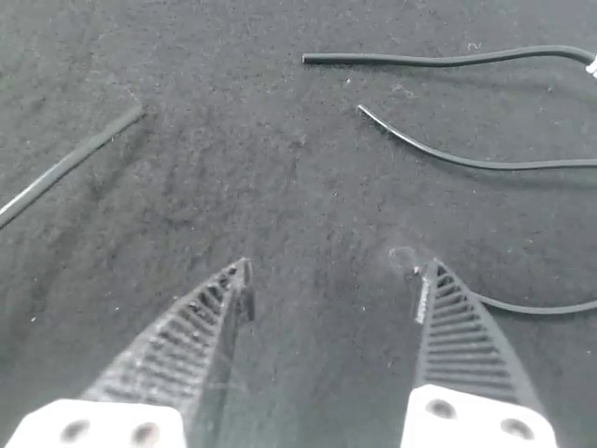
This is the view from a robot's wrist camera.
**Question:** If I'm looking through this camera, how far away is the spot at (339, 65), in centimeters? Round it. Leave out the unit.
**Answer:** 20

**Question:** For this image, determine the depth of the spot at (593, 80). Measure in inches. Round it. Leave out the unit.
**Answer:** 8

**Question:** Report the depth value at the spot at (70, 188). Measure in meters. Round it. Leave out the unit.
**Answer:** 0.18

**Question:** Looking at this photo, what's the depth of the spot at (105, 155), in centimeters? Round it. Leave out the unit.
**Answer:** 19

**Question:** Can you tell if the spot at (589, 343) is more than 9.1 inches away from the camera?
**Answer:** no

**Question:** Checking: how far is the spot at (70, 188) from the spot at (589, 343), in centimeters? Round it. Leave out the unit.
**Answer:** 22

